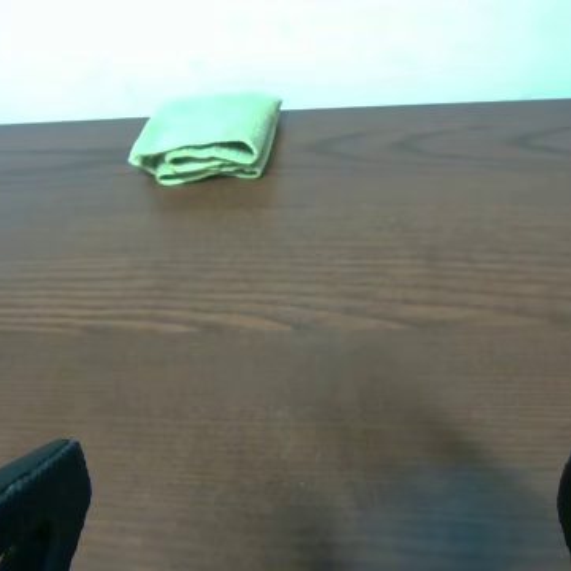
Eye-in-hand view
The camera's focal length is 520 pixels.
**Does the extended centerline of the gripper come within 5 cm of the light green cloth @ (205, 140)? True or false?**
false

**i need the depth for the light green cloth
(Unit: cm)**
45.4 cm

